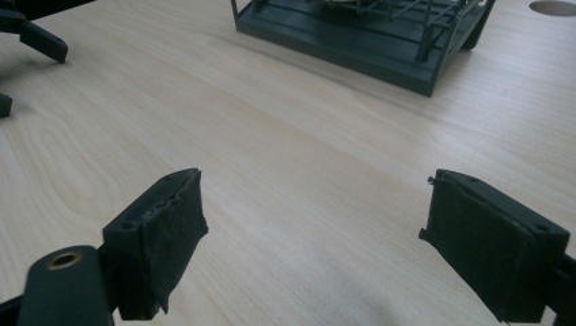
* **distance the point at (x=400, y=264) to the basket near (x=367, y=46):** 0.187 meters
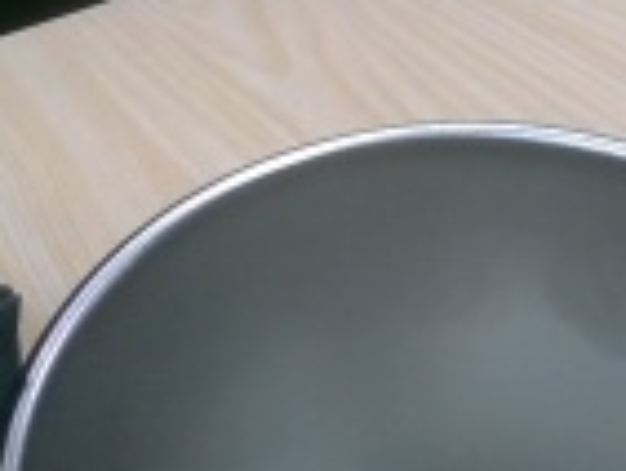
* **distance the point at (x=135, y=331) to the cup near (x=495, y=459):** 0.048 meters
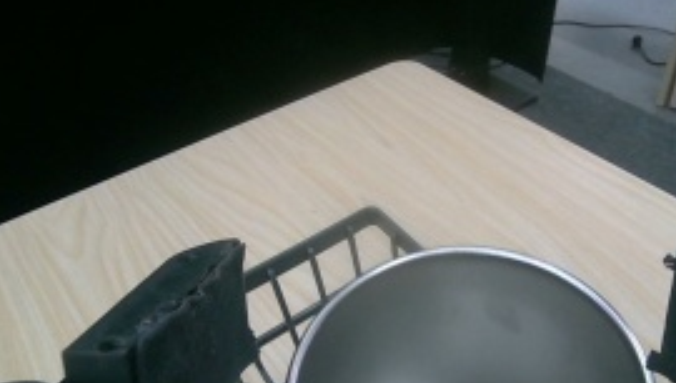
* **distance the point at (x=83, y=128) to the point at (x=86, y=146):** 0.032 meters
